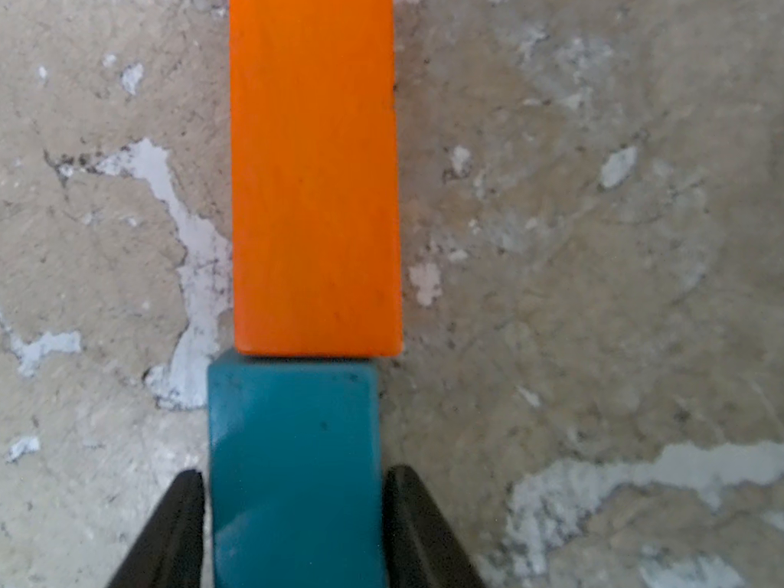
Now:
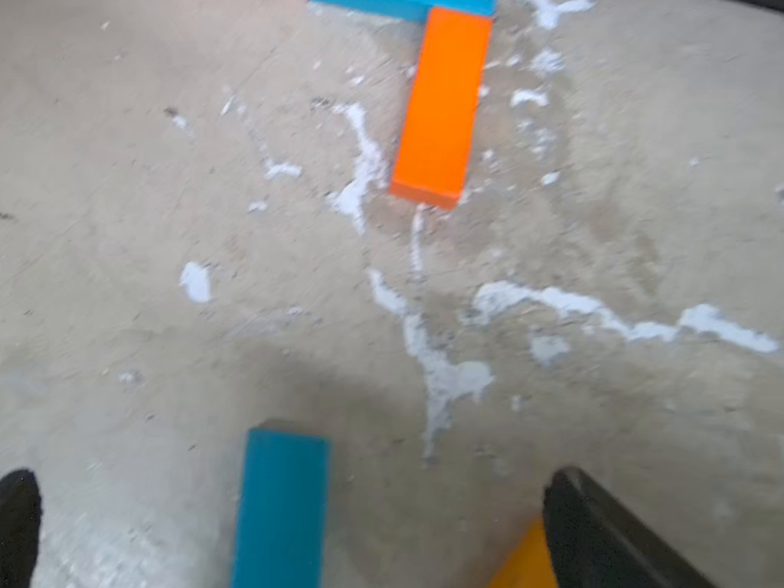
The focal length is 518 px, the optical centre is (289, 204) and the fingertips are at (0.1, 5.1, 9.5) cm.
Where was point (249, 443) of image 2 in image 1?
out of view
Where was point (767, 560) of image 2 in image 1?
out of view
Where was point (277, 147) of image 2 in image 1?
[22, 300]
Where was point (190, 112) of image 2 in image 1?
out of view
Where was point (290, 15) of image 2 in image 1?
out of view
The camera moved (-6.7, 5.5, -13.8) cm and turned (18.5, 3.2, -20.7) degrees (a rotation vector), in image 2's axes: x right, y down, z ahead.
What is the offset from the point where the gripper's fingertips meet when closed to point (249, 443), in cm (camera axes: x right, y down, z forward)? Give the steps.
In image 1: out of view, so can't triangulate
Estimated depth ≈ 18.1 cm
Right of the camera ≈ -1.4 cm
Down from the camera ≈ 7.8 cm
From the fingertips = (right, down, depth) - fingertips = (-1.4, 7.8, 18.1) - (0.1, 5.1, 9.5) = (-1.5, 2.7, 8.6) cm
Would closing now pinch that exact spot? no
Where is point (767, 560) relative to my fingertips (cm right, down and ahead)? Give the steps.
In image 1: out of view, so can't triangulate
Estimated depth ≈ 17.6 cm
Right of the camera ≈ 16.3 cm
Down from the camera ≈ 11.4 cm
From the fingertips = (right, down, depth) - fingertips = (16.3, 11.4, 17.6) - (0.1, 5.1, 9.5) = (16.2, 6.3, 8.1) cm
Would closing now pinch that exact spot? no
